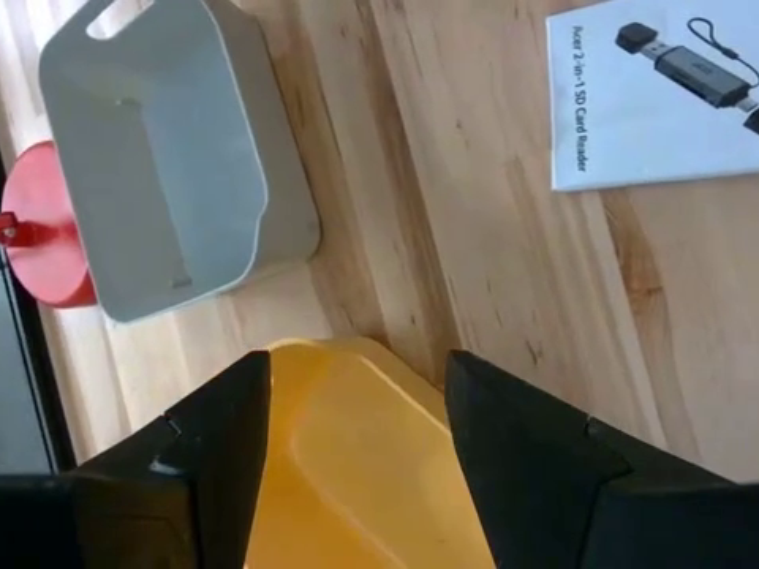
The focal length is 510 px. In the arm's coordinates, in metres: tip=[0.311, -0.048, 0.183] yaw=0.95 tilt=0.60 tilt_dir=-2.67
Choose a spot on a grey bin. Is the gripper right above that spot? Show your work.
Grey bin: pixel (168, 150)
Where the gripper would land: (532, 297)
Offset right in the picture ~ -0.264 m
Offset up in the picture ~ 0.103 m
Picture right, in the arm's axes = (cos(yaw), sin(yaw)) = (cos(0.95), sin(0.95)) = (0.582, 0.813)
Picture up, in the arm's axes = (-sin(yaw), cos(yaw)) = (-0.813, 0.582)
Move = offset right * picture right + offset up * picture up = -0.264 * (0.582, 0.813) + 0.103 * (-0.813, 0.582) = (-0.237, -0.155) m
New position = tip + move = (0.311, -0.048) + (-0.237, -0.155) = (0.074, -0.203) m
Distance to move = sqrt((-0.237)**2 + (-0.155)**2) = 0.283 m
Lined up (within 0.02 m)? 0.283 >= 0.02, so no
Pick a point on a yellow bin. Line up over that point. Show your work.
Yellow bin: pixel (350, 459)
Where the gripper would land: (532, 297)
Offset right in the picture ~ -0.111 m
Offset up in the picture ~ -0.114 m
Picture right, in the arm's axes = (cos(yaw), sin(yaw)) = (cos(0.95), sin(0.95)) = (0.582, 0.813)
Picture up, in the arm's axes = (-sin(yaw), cos(yaw)) = (-0.813, 0.582)
Move = offset right * picture right + offset up * picture up = -0.111 * (0.582, 0.813) + (-0.114) * (-0.813, 0.582) = (0.028, -0.157) m
New position = tip + move = (0.311, -0.048) + (0.028, -0.157) = (0.339, -0.205) m
Distance to move = sqrt(0.028**2 + (-0.157)**2) = 0.159 m
Lined up before the move (within 0.02 m)? 0.159 >= 0.02, so no
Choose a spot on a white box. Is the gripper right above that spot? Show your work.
White box: pixel (690, 87)
Where the gripper would land: (532, 297)
Offset right in the picture ~ 0.066 m
Offset up in the picture ~ 0.097 m
Picture right, in the arm's axes = (cos(yaw), sin(yaw)) = (cos(0.95), sin(0.95)) = (0.582, 0.813)
Picture up, in the arm's axes = (-sin(yaw), cos(yaw)) = (-0.813, 0.582)
Move = offset right * picture right + offset up * picture up = 0.066 * (0.582, 0.813) + 0.097 * (-0.813, 0.582) = (-0.040, 0.110) m
New position = tip + move = (0.311, -0.048) + (-0.040, 0.110) = (0.271, 0.062) m
Distance to move = sqrt((-0.040)**2 + 0.110**2) = 0.117 m
Lined up (within 0.02 m)? 0.117 >= 0.02, so no
